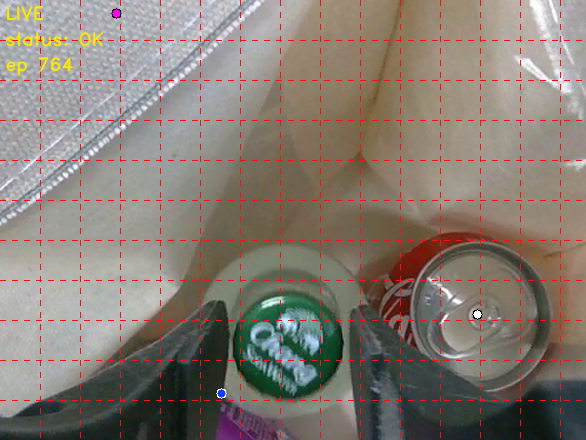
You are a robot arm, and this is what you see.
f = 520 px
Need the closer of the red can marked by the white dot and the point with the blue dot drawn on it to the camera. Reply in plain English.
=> The point with the blue dot drawn on it is closer to the camera.
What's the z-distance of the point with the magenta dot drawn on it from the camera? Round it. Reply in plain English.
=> That's 0.08m.
